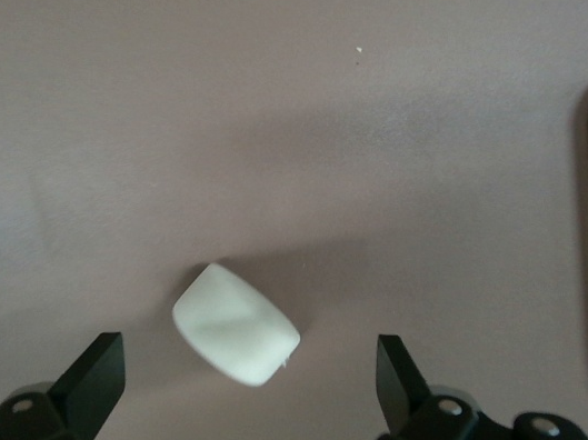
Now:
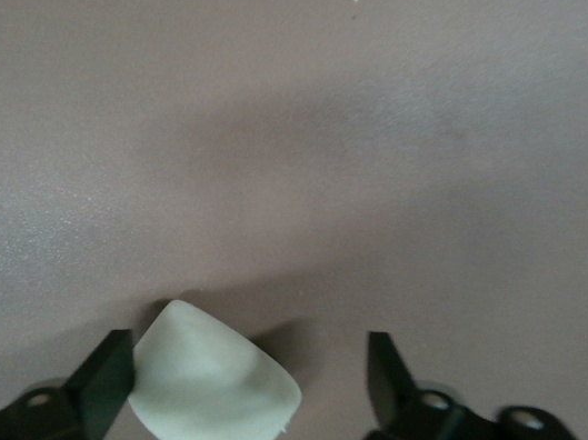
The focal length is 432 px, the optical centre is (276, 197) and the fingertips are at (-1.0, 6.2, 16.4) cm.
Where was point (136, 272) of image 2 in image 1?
[183, 242]
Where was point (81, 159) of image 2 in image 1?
[149, 155]
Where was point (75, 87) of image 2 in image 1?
[147, 102]
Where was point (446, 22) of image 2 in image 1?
[425, 71]
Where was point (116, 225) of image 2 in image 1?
[171, 205]
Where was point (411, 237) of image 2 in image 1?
[389, 230]
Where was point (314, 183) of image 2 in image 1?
[319, 185]
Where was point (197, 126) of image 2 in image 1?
[236, 137]
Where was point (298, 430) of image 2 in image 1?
[295, 367]
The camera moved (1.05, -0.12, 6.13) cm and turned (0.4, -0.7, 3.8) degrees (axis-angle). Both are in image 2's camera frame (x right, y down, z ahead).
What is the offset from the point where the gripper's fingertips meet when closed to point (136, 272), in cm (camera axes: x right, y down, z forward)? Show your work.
In image 1: (183, 242)
Lens distortion: small
Corrected for the turn = (183, 242) rotated by (-0.4, 0.7, -3.8) degrees = (192, 251)
Disparity in x = 192 - 136 = 56 px
Pixels from centre = 192 - 276 = -84 px
Depth = (focal length * move right - pixels from centre * move ahead) / disparity = (432 * 1.05 - (-84) * 6.13) / 56 = (453.6 - (-514.92)) / 56 = 968.52 / 56 = 17.3 cm
Right of the camera = (x - centre x) * depth / focal length = (136 - 276) * 17.3 / 432 = -5.6 cm
Down from the camera = (y - centre y) * depth / focal length = (272 - 197) * 17.3 / 432 = 3.0 cm
Offset = (right, down, depth) - fingertips = (-5.6, 3.0, 17.3) - (-1.0, 6.2, 16.4) = (-4.6, -3.2, 0.9) cm
Is that point where the fingertips would close? no
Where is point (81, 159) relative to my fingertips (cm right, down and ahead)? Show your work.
In image 1: (149, 155)
Lens distortion: small
Corrected for the turn = (149, 155) rotated by (-0.4, 0.7, -3.8) degrees = (152, 166)
Disparity in x = 152 - 81 = 71 px
Pixels from centre = 152 - 276 = -124 px
Depth = (focal length * move right - pixels from centre * move ahead) / disparity = (432 * 1.05 - (-124) * 6.13) / 71 = (453.6 - (-760.12)) / 71 = 1213.72 / 71 = 17.1 cm
Right of the camera = (x - centre x) * depth / focal length = (81 - 276) * 17.1 / 432 = -7.7 cm
Down from the camera = (y - centre y) * depth / focal length = (159 - 197) * 17.1 / 432 = -1.5 cm
Offset = (right, down, depth) - fingertips = (-7.7, -1.5, 17.1) - (-1.0, 6.2, 16.4) = (-6.7, -7.7, 0.7) cm
Is that point where the fingertips would close? no
